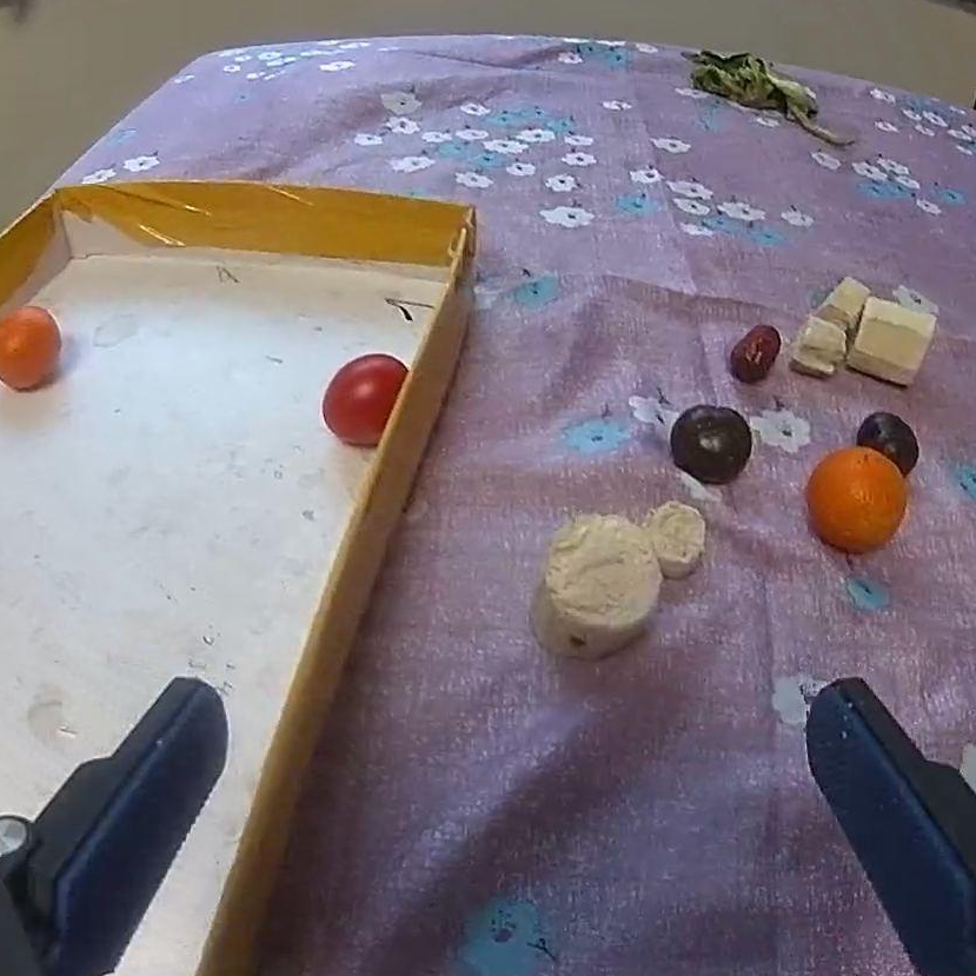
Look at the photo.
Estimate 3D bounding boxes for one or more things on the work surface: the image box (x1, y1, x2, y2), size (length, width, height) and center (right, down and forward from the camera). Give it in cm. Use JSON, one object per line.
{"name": "white cylindrical food piece", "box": [531, 514, 662, 659], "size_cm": [3.4, 3.1, 2.4], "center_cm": [3.0, 2.9, 19.7]}
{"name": "dark purple round fruit", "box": [670, 404, 752, 485], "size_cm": [2.5, 1.9, 1.8], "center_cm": [7.5, -1.3, 23.6]}

